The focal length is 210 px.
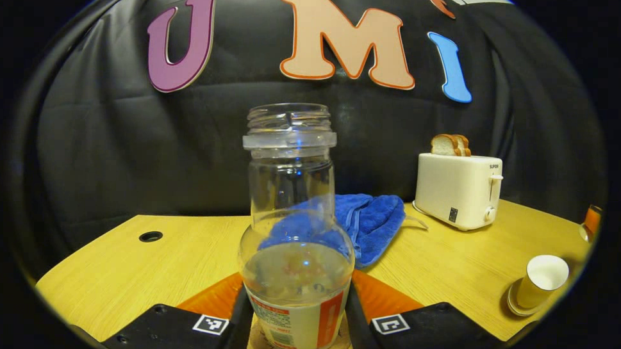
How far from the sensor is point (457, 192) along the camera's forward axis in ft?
1.035

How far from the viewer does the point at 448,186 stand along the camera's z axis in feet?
1.134

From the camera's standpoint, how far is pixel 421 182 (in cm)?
44.7

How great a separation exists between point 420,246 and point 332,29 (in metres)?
0.538

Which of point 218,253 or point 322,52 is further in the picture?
point 322,52

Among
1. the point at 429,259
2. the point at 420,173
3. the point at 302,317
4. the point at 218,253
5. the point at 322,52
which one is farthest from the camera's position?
the point at 420,173

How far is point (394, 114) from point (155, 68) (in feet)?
1.894

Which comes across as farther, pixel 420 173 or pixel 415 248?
pixel 420 173

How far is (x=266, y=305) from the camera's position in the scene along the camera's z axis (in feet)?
0.268

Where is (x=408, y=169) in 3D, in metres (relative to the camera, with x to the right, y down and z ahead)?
(0.246, -0.016, 0.473)

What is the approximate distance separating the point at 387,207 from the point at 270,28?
49.3cm

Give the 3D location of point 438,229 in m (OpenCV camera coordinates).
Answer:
(0.250, 0.119, 0.331)

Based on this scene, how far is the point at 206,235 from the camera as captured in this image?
0.333 meters

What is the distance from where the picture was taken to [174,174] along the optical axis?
14.98 inches

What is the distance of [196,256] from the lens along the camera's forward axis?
10.07 inches

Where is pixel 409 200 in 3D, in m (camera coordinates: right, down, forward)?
(0.267, 0.078, 0.503)

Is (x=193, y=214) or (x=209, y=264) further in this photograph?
(x=193, y=214)

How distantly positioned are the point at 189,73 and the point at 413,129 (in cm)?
53.3

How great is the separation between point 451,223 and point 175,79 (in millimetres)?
663

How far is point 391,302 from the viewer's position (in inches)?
3.29

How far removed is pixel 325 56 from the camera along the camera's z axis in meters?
0.377

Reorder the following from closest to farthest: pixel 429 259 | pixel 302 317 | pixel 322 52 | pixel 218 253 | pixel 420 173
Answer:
1. pixel 302 317
2. pixel 429 259
3. pixel 218 253
4. pixel 322 52
5. pixel 420 173

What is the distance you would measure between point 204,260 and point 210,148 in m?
0.254
